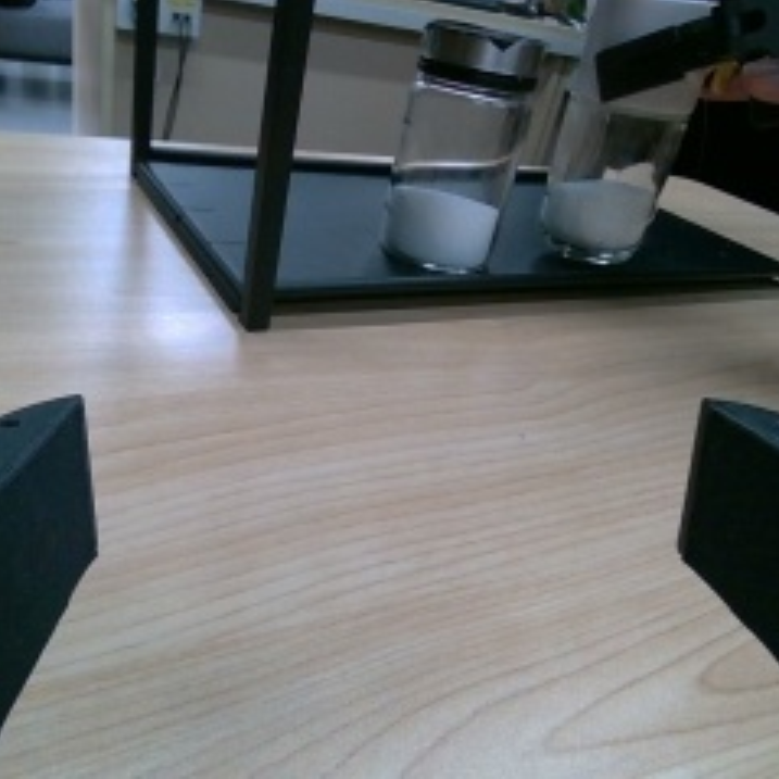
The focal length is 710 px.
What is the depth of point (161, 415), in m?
0.226
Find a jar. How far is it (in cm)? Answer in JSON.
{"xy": [454, 167], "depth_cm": 32.4}
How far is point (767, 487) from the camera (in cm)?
8.3
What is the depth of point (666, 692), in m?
0.166
